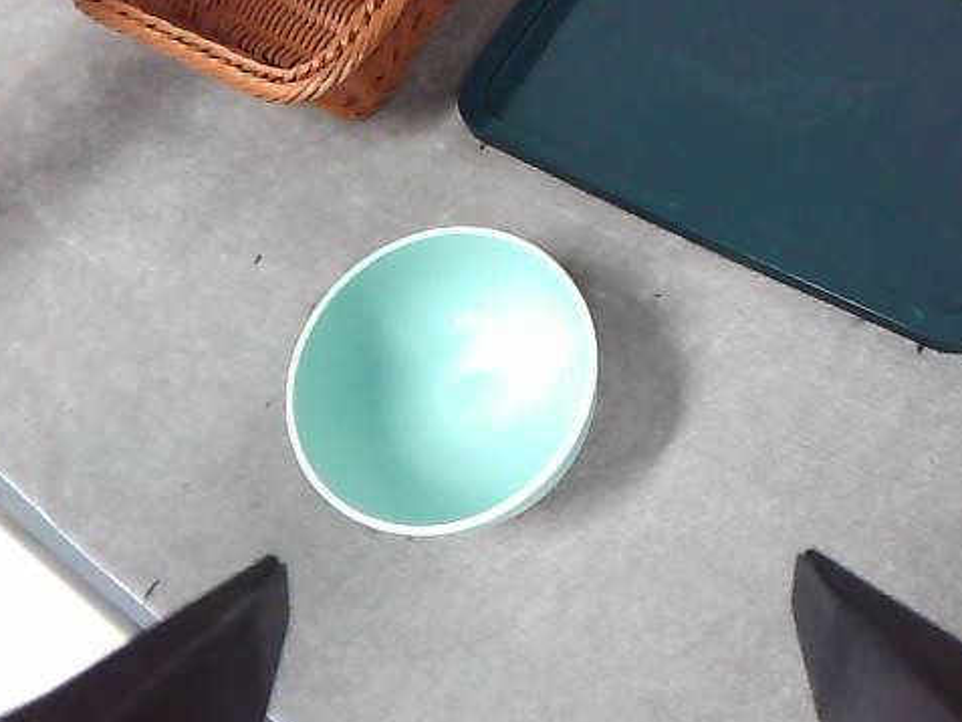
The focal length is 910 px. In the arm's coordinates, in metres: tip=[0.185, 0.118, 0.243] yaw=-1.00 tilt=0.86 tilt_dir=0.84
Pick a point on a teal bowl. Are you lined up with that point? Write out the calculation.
Teal bowl: pixel (444, 378)
Spot straight below the gripper: (727, 719)
Offset right in the image ~ -0.106 m
Offset up in the image ~ 0.136 m
Image right, in the arm's axes = (cos(yaw), sin(yaw)) = (cos(-1.00), sin(-1.00)) = (0.540, -0.841)
Image up, in the arm's axes = (-sin(yaw), cos(yaw)) = (0.841, 0.540)
Move = offset right * image right + offset up * image up = -0.106 * (0.540, -0.841) + 0.136 * (0.841, 0.540) = (0.057, 0.163) m
New position = tip + move = (0.185, 0.118) + (0.057, 0.163) = (0.242, 0.281) m
Distance to move = sqrt(0.057**2 + 0.163**2) = 0.173 m
Lined up (within 0.02 m)? 0.173 >= 0.02, so no
